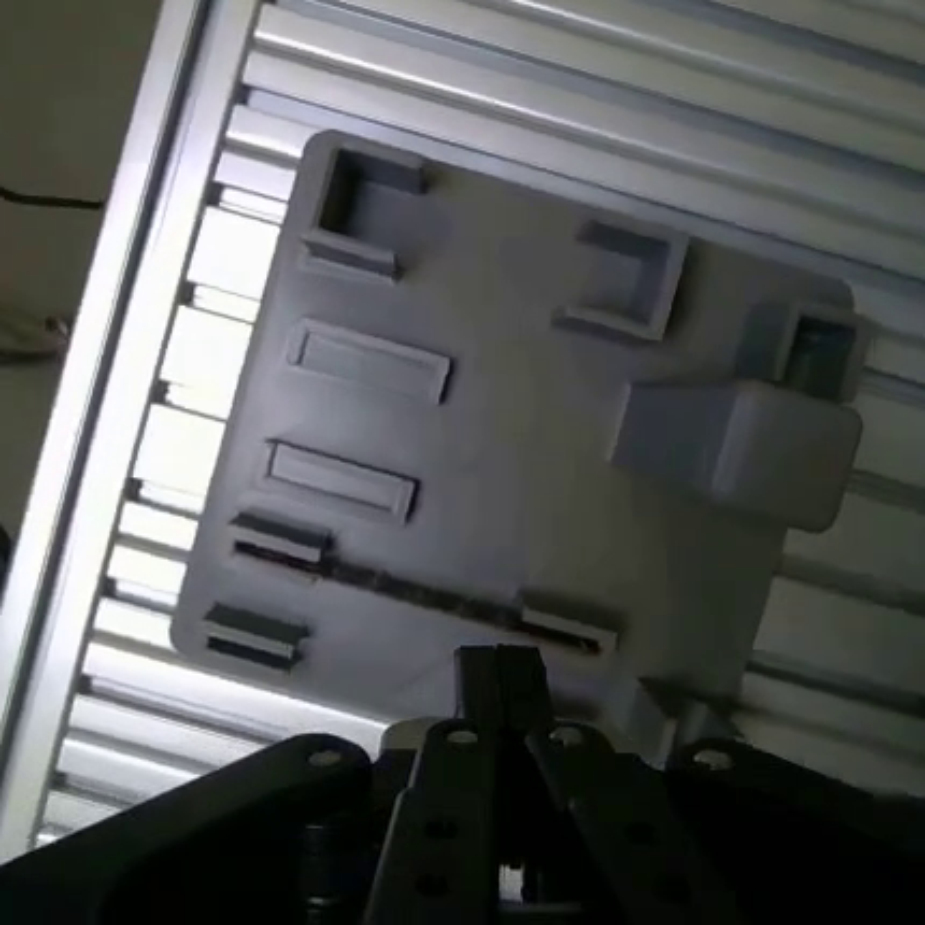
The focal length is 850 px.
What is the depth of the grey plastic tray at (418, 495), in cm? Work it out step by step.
Real size ≈ 21.5 cm
Opposite edges: (240, 391), (780, 546)
Size in pixels = √((780 − 240)² + (546 − 391)²) = 562 px
Distance from the camera = focal length × real size / size in pixels = 850 × 21.5 / 562 = 32.5 cm
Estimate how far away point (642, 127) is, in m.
0.326
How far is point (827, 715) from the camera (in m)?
0.334
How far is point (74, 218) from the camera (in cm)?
113.0
